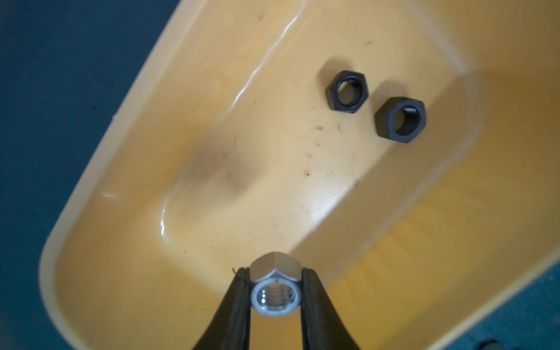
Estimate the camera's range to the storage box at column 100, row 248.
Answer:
approximately 3.8 inches
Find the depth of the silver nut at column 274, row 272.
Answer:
approximately 3.1 inches
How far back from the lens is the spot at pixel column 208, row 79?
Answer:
approximately 3.5 inches
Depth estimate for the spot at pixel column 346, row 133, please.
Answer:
approximately 5.0 inches
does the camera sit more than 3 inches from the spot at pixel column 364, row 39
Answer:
yes
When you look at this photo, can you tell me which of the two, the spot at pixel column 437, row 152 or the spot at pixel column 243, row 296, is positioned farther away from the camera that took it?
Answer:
the spot at pixel column 437, row 152
